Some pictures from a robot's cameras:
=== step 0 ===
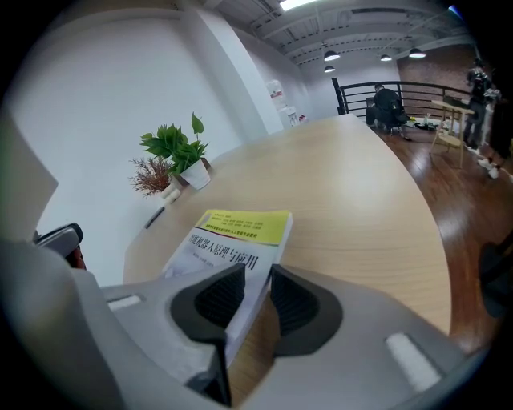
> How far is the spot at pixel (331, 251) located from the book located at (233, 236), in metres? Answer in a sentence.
A string stretched from the spot at pixel (331, 251) to the book located at (233, 236) would measure 0.119 m.
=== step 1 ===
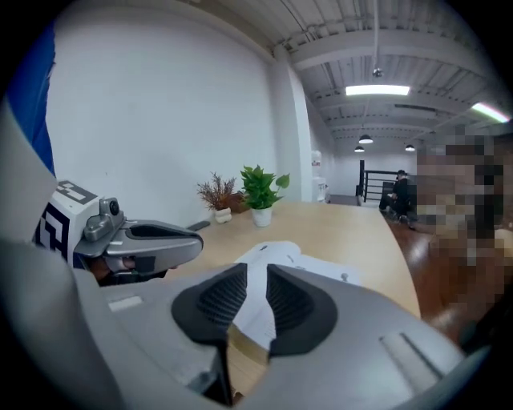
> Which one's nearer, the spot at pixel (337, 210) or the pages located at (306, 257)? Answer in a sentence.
In the depth comparison of the spot at pixel (337, 210) and the pages located at (306, 257), the closer one is the pages located at (306, 257).
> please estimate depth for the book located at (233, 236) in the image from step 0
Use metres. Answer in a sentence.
The book located at (233, 236) in the image from step 0 lies at roughly 0.159 m from the camera.
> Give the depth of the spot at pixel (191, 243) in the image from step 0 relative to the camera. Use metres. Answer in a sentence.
The spot at pixel (191, 243) in the image from step 0 appears at a camera distance of 0.186 m.
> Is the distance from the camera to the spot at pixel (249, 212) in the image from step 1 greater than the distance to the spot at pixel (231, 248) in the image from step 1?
yes
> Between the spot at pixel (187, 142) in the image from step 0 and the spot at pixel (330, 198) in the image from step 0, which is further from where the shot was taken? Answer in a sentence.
Comparing the spot at pixel (187, 142) in the image from step 0 and the spot at pixel (330, 198) in the image from step 0, the more distant object is the spot at pixel (187, 142) in the image from step 0.
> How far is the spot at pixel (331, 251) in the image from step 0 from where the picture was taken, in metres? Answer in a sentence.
The camera sees the spot at pixel (331, 251) in the image from step 0 at a depth of 0.102 m.
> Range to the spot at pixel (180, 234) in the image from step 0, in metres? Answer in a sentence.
The spot at pixel (180, 234) in the image from step 0 lies at roughly 0.269 m from the camera.
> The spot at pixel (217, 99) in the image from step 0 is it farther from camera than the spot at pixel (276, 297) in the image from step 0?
yes
